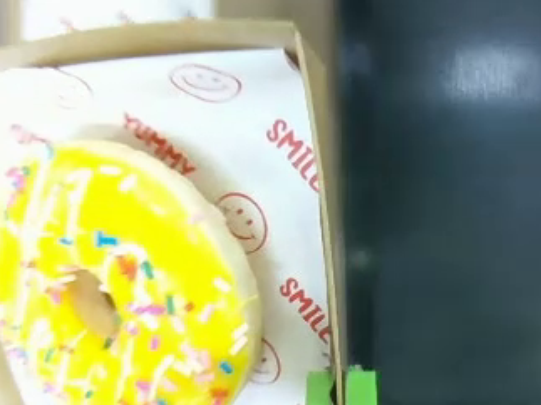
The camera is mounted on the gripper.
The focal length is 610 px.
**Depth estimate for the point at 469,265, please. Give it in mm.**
367mm

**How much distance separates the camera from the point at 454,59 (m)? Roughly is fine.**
0.33m

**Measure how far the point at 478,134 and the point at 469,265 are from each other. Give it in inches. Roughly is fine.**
3in

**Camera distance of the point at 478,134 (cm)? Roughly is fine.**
34cm

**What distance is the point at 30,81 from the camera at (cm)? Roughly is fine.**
15cm

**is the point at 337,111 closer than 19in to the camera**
Yes

